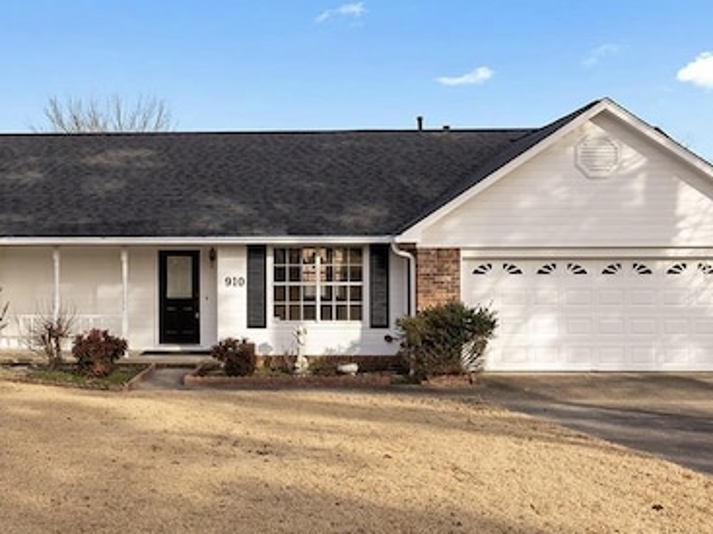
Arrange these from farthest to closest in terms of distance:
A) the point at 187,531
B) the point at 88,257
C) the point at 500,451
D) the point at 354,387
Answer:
the point at 88,257 > the point at 354,387 > the point at 500,451 > the point at 187,531

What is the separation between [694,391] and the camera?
47.1 ft

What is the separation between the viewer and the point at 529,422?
11.3m

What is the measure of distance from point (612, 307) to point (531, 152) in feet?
11.0

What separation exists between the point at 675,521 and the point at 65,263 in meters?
13.6

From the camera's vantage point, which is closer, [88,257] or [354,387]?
[354,387]

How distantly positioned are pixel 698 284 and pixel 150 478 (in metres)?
12.0

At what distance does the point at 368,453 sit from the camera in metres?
8.79

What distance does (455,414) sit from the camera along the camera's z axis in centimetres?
1160

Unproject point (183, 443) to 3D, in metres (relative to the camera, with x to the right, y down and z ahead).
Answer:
(-1.90, 1.94, 8.88)

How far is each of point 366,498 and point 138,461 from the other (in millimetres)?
2414

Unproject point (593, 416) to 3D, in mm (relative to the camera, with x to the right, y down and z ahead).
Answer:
(3311, 2102, 12118)

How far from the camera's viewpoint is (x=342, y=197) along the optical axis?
57.2 ft

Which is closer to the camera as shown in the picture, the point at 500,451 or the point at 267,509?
the point at 267,509

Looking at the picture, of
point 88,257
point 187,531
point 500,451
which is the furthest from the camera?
point 88,257

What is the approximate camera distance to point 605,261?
52.1 ft

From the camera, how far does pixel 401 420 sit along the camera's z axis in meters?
11.0

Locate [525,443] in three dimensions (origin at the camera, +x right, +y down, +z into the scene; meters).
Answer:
(1.91, 2.02, 9.75)

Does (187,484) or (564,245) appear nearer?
(187,484)

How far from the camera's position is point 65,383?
44.3 feet

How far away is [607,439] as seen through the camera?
10.4 metres

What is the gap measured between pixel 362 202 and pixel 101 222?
5.45 metres

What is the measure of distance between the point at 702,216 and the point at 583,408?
5.21 meters
